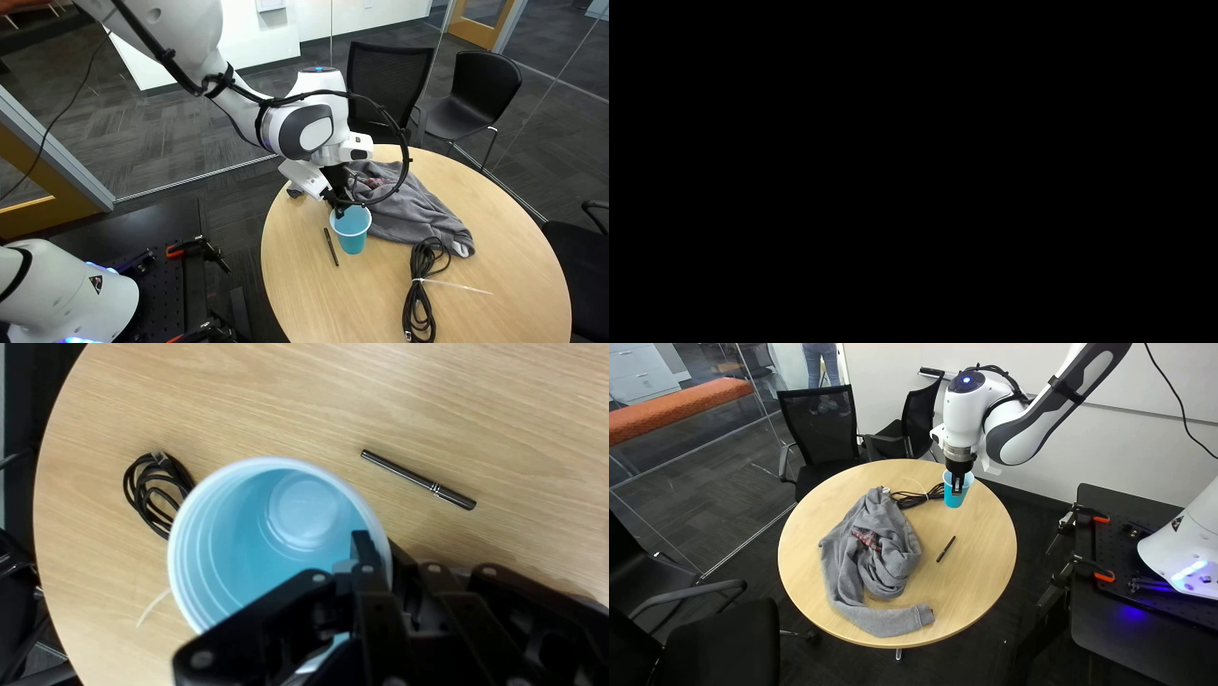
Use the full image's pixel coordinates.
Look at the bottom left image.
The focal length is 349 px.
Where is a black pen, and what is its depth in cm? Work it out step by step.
Pixel: (418, 479)
Opposite edges: (362, 452), (474, 507)
Size in the image = sqrt((474 - 362)^2 + (507 - 452)^2) = 125 px
Real size ≈ 13.6 cm
Distance = focal length * real size / size in the image = 349 * 13.6 / 125 = 38.0 cm
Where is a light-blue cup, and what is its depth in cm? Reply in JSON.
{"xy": [228, 543], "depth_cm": 20.7}
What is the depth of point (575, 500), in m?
0.363
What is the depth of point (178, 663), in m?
0.081
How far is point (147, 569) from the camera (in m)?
0.514
